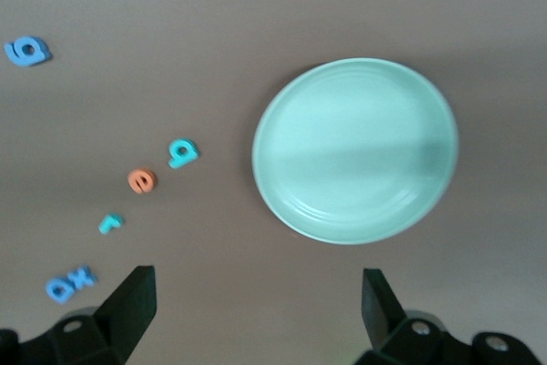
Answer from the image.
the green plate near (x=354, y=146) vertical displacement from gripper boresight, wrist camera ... Up: 3.8cm
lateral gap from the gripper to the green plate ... Right: 8.4cm
